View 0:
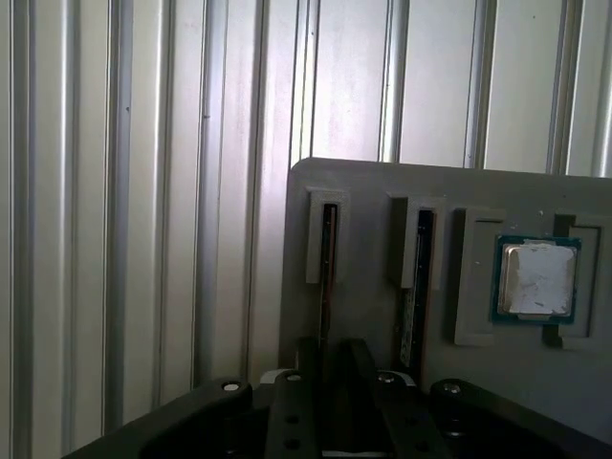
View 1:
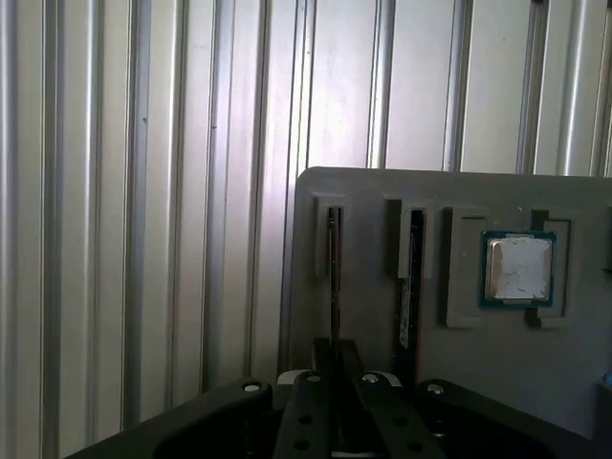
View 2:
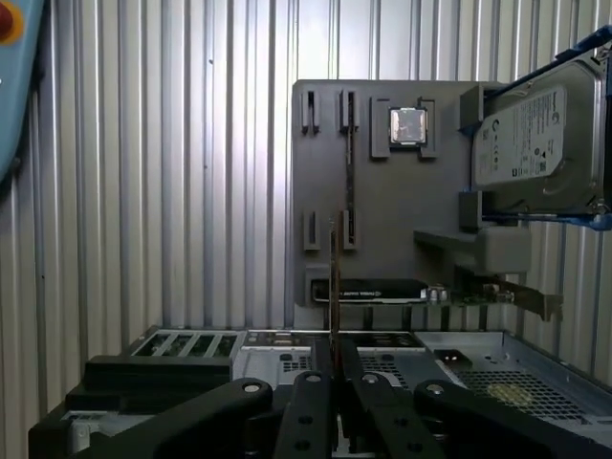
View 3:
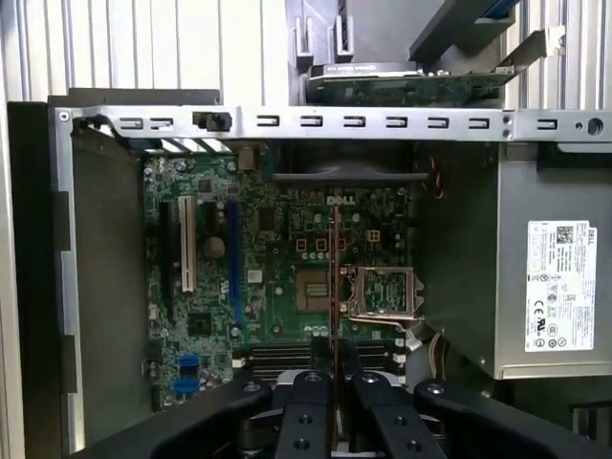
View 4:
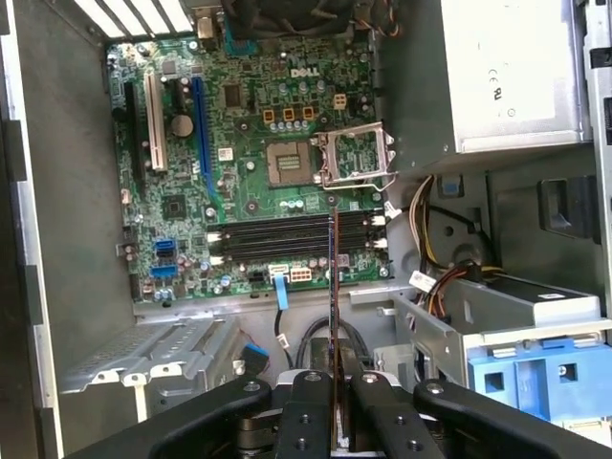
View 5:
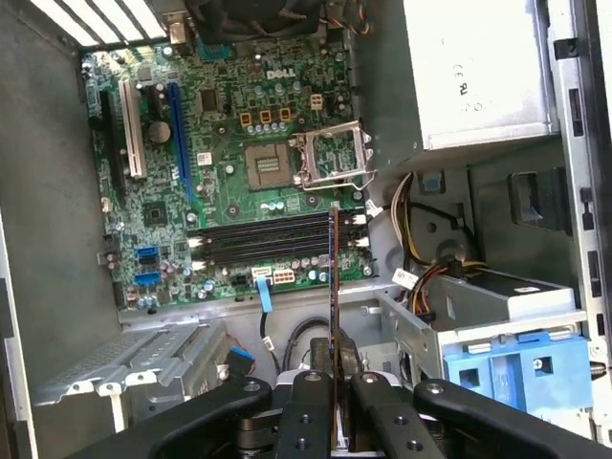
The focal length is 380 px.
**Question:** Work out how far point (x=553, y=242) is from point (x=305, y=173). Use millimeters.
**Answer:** Going straight from point (x=553, y=242) to point (x=305, y=173) covers 205 millimeters.

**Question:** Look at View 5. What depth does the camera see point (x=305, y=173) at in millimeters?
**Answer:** The camera depth at point (x=305, y=173) is 353 millimeters.

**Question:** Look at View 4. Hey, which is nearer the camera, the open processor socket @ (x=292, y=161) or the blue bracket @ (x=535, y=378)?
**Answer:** Out of the open processor socket @ (x=292, y=161) and the blue bracket @ (x=535, y=378), closest to the camera is the blue bracket.

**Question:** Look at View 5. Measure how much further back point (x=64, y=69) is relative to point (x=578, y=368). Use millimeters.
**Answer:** The range offset of point (x=64, y=69) beyond point (x=578, y=368) is 114 millimeters.

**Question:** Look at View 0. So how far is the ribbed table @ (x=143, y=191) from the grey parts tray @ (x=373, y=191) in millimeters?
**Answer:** Going straight from the ribbed table @ (x=143, y=191) to the grey parts tray @ (x=373, y=191) covers 99 millimeters.

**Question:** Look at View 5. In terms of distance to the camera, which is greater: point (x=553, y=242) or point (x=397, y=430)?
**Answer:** Looking at point (x=553, y=242) and point (x=397, y=430), the one further back is point (x=553, y=242).

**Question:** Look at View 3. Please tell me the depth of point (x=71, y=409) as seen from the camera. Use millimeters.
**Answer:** In camera coordinates, point (x=71, y=409) has a depth of 203 millimeters.

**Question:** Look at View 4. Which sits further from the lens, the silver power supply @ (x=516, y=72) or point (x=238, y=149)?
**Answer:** Measured from the camera, the farther of point (x=238, y=149) and the silver power supply @ (x=516, y=72) is point (x=238, y=149).

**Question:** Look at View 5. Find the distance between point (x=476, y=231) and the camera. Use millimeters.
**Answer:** The camera is separated from point (x=476, y=231) by 372 millimeters.

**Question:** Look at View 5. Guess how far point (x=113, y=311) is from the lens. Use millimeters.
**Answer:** By my estimate, point (x=113, y=311) is 348 millimeters from the camera.

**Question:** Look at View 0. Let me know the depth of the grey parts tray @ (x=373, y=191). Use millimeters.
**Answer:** The picture puts the grey parts tray @ (x=373, y=191) at a depth of 157 millimeters.

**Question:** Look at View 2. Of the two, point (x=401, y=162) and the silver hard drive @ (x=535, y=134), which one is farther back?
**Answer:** Between point (x=401, y=162) and the silver hard drive @ (x=535, y=134), the greater distance from the camera belongs to point (x=401, y=162).

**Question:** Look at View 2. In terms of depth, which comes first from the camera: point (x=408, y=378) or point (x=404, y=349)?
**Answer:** Of point (x=408, y=378) and point (x=404, y=349), the lower depth value goes to point (x=408, y=378).

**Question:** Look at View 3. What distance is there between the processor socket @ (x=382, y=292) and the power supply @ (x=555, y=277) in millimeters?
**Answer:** The real-world distance between the processor socket @ (x=382, y=292) and the power supply @ (x=555, y=277) is approximately 160 millimeters.

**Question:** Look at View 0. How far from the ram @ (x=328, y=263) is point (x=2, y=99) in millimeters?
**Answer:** Straight-line distance, point (x=2, y=99) to the ram @ (x=328, y=263): 154 millimeters.

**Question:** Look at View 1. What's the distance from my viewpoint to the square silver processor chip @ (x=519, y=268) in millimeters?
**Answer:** The square silver processor chip @ (x=519, y=268) lies at roughly 174 millimeters from the camera.

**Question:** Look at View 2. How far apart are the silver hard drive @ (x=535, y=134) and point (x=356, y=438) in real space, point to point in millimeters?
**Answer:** Going straight from the silver hard drive @ (x=535, y=134) to point (x=356, y=438) covers 252 millimeters.

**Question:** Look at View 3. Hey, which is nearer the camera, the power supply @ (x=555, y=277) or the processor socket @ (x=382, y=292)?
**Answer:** Comparing how far the power supply @ (x=555, y=277) and the processor socket @ (x=382, y=292) are from the camera, the nearer is the power supply.

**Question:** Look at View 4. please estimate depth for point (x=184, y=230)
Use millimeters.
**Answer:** The picture puts point (x=184, y=230) at a depth of 353 millimeters.

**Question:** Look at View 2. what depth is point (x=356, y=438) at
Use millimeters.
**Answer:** The camera depth at point (x=356, y=438) is 103 millimeters.

